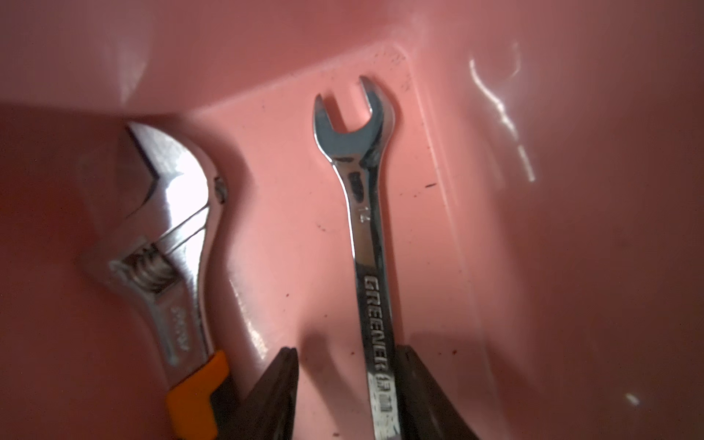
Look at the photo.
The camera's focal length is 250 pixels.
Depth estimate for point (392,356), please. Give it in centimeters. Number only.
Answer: 9.5
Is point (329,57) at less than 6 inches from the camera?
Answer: yes
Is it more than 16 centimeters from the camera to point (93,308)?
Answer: no
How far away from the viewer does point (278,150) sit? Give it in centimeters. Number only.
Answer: 9.6
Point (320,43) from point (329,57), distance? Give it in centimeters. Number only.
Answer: 0.5
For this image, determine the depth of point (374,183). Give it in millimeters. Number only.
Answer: 93
